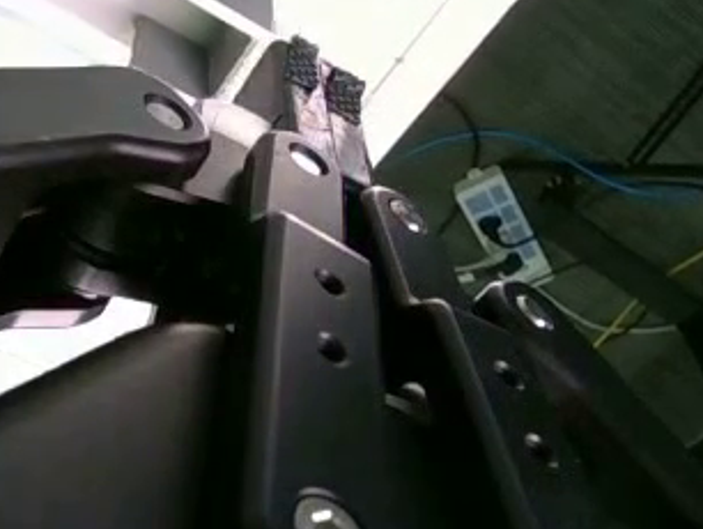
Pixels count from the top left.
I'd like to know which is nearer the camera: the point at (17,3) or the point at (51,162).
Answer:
The point at (51,162)
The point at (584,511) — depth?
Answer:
Approx. 9.3 centimetres
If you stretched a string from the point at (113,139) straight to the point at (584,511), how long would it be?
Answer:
Approx. 6.7 centimetres
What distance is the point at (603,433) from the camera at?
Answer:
Approx. 11.7 centimetres
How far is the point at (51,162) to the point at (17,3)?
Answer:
Approx. 22.8 centimetres
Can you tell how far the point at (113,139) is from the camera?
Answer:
Approx. 10.9 centimetres
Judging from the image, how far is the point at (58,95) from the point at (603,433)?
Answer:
Approx. 7.9 centimetres
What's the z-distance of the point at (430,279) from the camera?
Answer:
Approx. 12.5 centimetres
